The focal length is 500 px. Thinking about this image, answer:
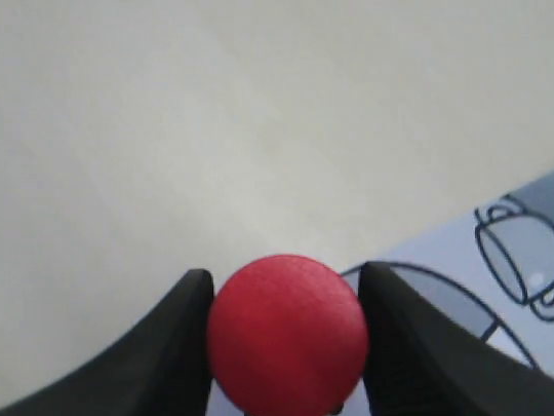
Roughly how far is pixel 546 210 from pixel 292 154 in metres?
0.10

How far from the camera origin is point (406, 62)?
226 mm

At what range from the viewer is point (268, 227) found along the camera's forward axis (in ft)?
0.68

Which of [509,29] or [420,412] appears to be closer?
[420,412]

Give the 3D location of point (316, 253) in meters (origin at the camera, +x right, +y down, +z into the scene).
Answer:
(0.016, 0.018, 0.204)

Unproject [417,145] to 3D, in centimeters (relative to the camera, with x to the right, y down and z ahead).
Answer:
(5.9, -2.7, 21.5)

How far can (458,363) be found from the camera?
0.07m

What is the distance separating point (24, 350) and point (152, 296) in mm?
52

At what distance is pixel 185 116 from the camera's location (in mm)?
221

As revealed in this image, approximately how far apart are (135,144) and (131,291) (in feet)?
0.21

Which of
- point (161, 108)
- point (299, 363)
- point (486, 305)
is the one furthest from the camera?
point (161, 108)

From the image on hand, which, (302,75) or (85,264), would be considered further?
(302,75)

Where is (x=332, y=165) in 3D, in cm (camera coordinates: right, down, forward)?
(2.4, -1.8, 21.4)

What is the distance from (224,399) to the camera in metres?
0.19

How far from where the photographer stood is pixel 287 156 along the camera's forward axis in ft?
0.71

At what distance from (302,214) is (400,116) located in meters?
0.06

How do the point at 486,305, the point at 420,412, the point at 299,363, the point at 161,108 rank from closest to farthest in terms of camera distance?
the point at 420,412
the point at 299,363
the point at 486,305
the point at 161,108

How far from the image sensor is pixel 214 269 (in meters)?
0.20

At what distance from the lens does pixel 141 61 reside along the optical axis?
229mm

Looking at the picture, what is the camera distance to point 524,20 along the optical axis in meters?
0.23

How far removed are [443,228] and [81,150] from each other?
0.16 meters

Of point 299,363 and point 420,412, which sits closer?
point 420,412

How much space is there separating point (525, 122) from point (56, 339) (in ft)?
0.69
